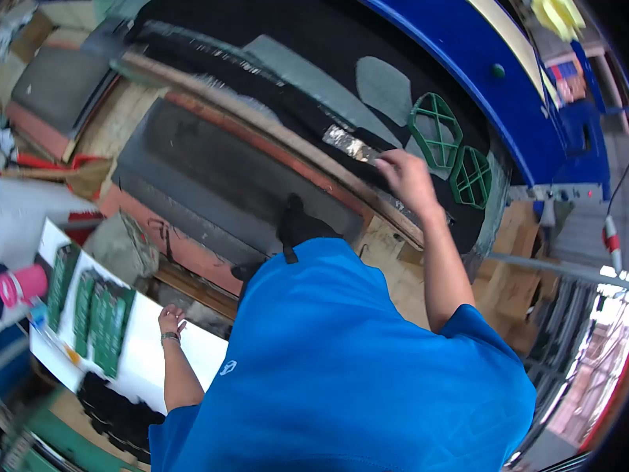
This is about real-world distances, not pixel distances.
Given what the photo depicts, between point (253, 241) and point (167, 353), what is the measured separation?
94.0 centimetres

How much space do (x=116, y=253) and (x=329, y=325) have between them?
1.078 m

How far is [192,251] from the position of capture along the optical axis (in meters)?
1.295

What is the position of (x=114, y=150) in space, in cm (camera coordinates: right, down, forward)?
(-132.0, -58.8, 113.1)

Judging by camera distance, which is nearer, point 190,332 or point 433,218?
point 433,218

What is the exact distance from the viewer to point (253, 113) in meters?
0.468

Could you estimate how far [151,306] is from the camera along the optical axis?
686 mm

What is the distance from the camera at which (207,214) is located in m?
1.295

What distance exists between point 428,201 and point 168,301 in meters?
1.291

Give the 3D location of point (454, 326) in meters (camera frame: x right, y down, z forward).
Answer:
(0.207, 0.129, 0.291)

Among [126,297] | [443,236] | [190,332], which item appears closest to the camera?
[443,236]

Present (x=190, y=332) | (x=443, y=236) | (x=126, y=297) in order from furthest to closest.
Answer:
(x=190, y=332) → (x=126, y=297) → (x=443, y=236)

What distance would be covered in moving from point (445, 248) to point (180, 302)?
4.207 ft

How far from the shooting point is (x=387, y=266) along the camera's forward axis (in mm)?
1763

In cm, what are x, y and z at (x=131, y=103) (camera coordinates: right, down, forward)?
(-121.7, -92.4, 110.1)

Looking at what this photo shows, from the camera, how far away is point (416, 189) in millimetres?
405

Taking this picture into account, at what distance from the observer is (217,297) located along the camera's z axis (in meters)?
1.294

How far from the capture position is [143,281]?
95.5cm

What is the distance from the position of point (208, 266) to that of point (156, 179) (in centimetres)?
62.1

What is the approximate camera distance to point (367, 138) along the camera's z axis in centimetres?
56.2

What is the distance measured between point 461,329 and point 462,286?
0.366ft
